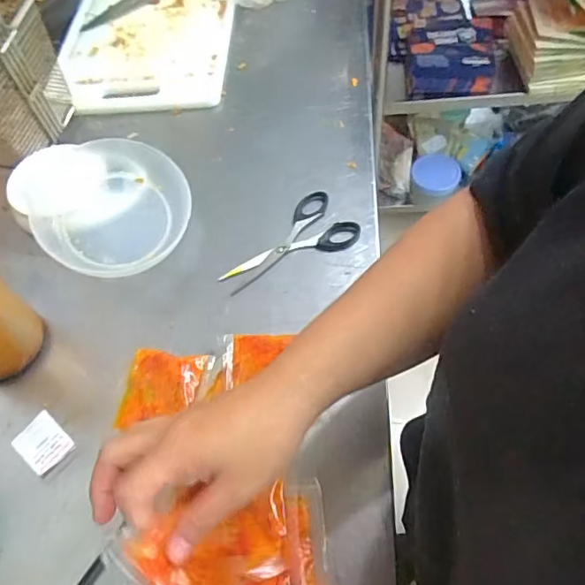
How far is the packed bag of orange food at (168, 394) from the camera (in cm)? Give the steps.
Opposite edges: (114, 427), (211, 357)
Real size across the view ~ 11.1 cm
Size in the image = sqrt((211 - 114)**2 + (427 - 357)**2) = 120 px
Focal length ~ 530 px
Distance from the camera = focal length * real size / size in the image = 530 * 11.1 / 120 = 49.0 cm
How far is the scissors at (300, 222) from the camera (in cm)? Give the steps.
Opposite edges: (231, 295), (328, 202)
Real size across the view ~ 14.4 cm
Size in the image = sqrt((328 - 231)**2 + (295 - 202)**2) = 134 px
Distance from the camera = focal length * real size / size in the image = 530 * 14.4 / 134 = 57.0 cm
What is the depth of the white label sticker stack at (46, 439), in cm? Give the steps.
Opposite edges: (26, 426), (59, 463)
Real size across the view ~ 4.5 cm
Size in the image = sqrt((59 - 26)**2 + (463 - 426)**2) = 50 px
Distance from the camera = focal length * real size / size in the image = 530 * 4.5 / 50 = 47.7 cm
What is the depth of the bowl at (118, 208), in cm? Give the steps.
Opposite edges: (26, 202), (192, 202)
Real size across the view ~ 18.1 cm
Size in the image = 192 - 26 = 166 px
Distance from the camera = focal length * real size / size in the image = 530 * 18.1 / 166 = 57.8 cm
